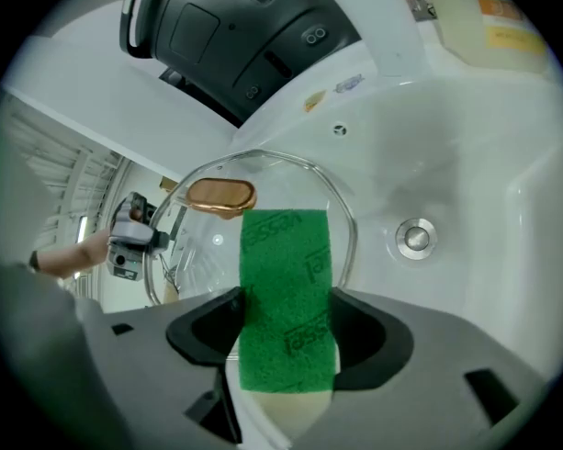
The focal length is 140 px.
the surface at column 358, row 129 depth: 13.0 centimeters
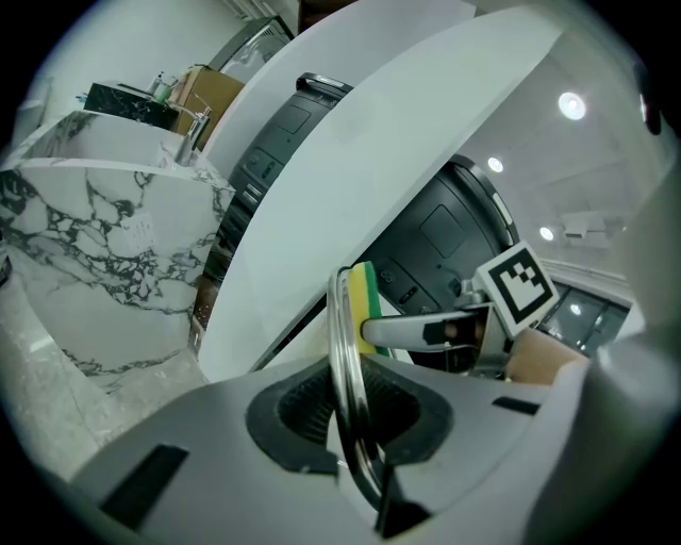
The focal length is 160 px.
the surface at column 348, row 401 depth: 8.4 centimeters
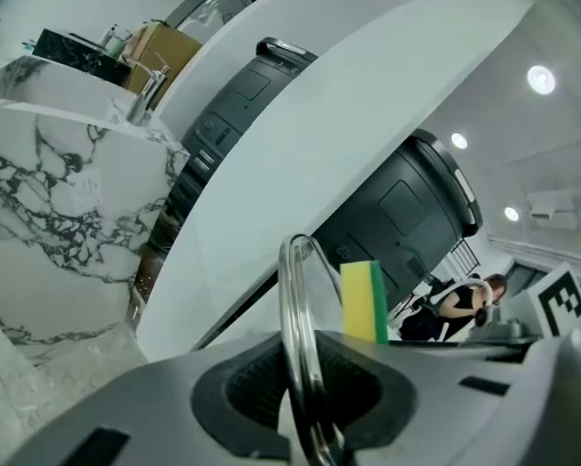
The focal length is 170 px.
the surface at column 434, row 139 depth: 39.6 centimeters
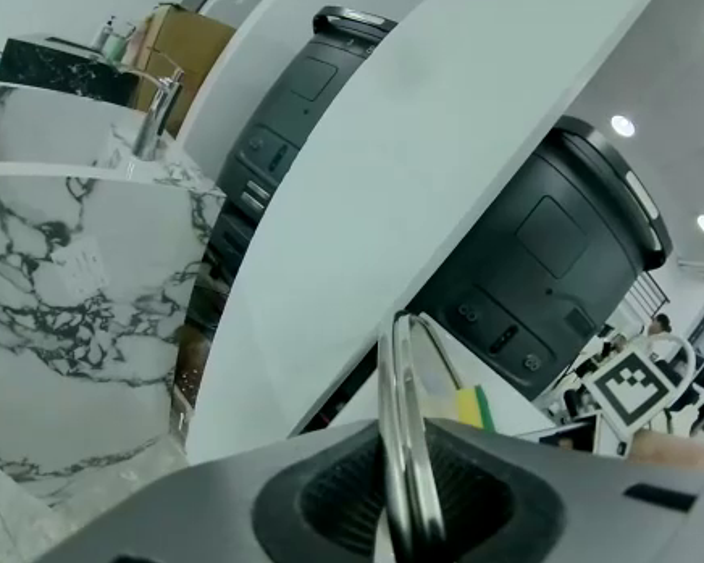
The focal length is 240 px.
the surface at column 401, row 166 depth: 23.7 centimeters
